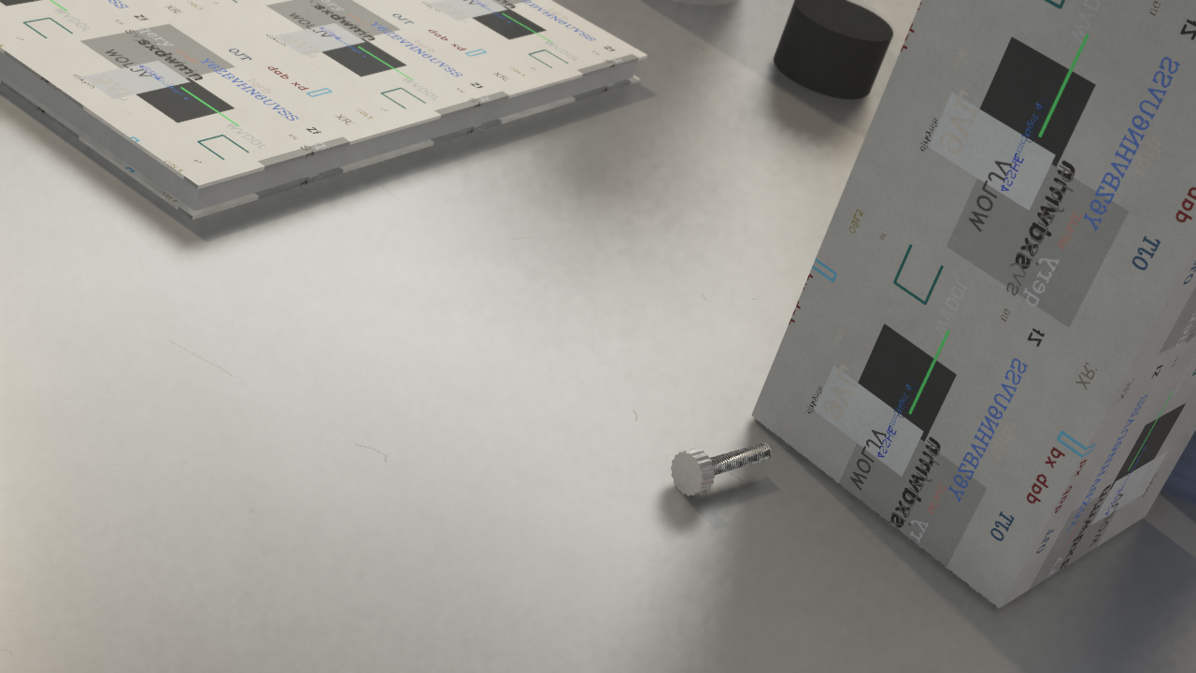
**What depth would a depth sensor at the camera report for the bolt at pixel (x=704, y=468) (cm)?**
36.0cm

**From this vantage point, how far off is the surface at (x=332, y=645) (cm)?**
29.8cm

**Would the surface at (x=922, y=105) be farther from the viewpoint than the cap at pixel (x=832, y=47)?**
no

**Does the surface at (x=887, y=3) appear closer to the camera than the surface at (x=996, y=555) in this picture?**
no

**How far does the bolt at pixel (x=704, y=468) sit from the cap at pixel (x=832, y=47) (cm)?**
24.9cm

**Is the camera more than 30cm away from the surface at (x=858, y=179)?**
yes

**Estimate depth: the surface at (x=315, y=6). (in cm)**
49.6cm

**How far is the surface at (x=332, y=645) located from the surface at (x=887, y=3) (cm)?**
45.1cm

